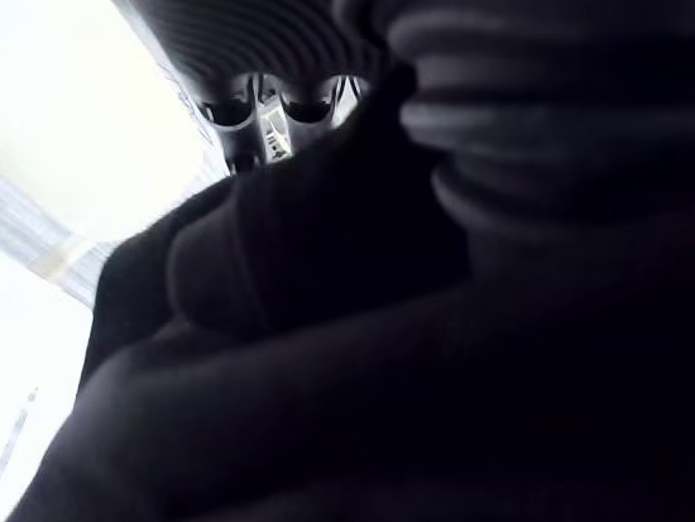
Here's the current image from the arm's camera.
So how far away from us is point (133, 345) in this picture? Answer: 6.5 cm
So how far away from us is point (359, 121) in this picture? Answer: 6.2 cm
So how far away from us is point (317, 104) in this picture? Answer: 10.3 cm
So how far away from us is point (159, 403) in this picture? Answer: 4.9 cm
